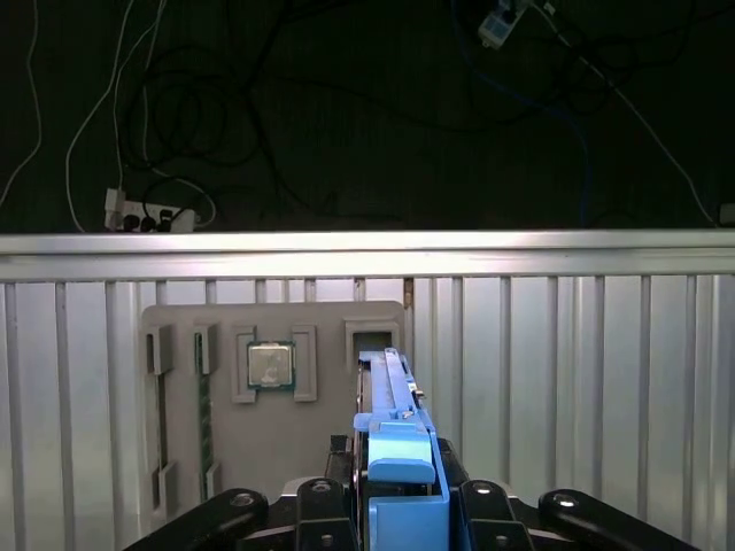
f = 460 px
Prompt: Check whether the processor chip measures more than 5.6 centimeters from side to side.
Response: No

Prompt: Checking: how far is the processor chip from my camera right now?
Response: 34.6 centimeters

